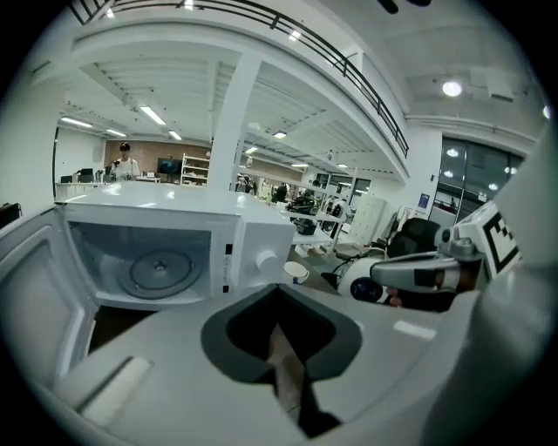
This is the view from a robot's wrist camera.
* **nearer of the turntable @ (x=161, y=272) and the surface at (x=307, y=153):** turntable @ (x=161, y=272)
* **the microwave @ (x=258, y=235)/the surface at (x=267, y=138) closer to camera:** microwave @ (x=258, y=235)
* **dist the cup @ (x=296, y=272) to the microwave @ (x=258, y=235) (mm):** 213
* **greater camera distance (the cup @ (x=296, y=272), the surface at (x=306, y=144)):** surface at (x=306, y=144)
* **depth to the knob @ (x=266, y=259) (mm):** 205
* **farther object (the surface at (x=342, y=107) | the surface at (x=155, y=240)):** surface at (x=342, y=107)
